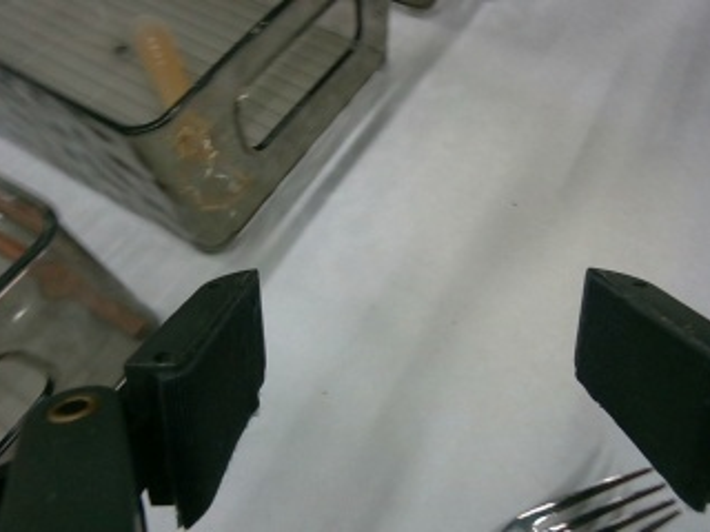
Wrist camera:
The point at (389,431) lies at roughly 17.4 cm from the camera.
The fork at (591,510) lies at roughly 15.8 cm from the camera.
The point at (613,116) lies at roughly 24.1 cm from the camera.
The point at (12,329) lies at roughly 13.0 cm from the camera.
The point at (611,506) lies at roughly 15.8 cm from the camera.
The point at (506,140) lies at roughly 23.5 cm from the camera.
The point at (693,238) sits 20.5 cm from the camera.
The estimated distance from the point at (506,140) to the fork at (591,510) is 16.5 cm.
